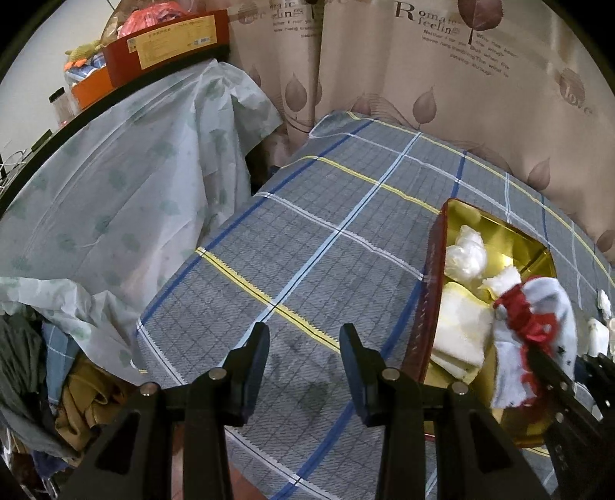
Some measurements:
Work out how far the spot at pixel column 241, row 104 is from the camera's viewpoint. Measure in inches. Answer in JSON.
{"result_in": 22.1}
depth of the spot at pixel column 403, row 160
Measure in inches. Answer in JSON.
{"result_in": 13.3}
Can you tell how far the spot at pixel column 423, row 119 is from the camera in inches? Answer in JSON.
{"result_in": 15.2}
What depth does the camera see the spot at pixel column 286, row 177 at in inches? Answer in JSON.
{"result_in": 12.4}
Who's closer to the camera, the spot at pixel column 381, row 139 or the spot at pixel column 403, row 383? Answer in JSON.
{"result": "spot at pixel column 403, row 383"}
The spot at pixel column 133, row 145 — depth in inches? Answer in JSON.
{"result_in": 15.8}
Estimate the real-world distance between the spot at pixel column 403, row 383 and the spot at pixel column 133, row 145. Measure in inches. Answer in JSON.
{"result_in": 25.3}
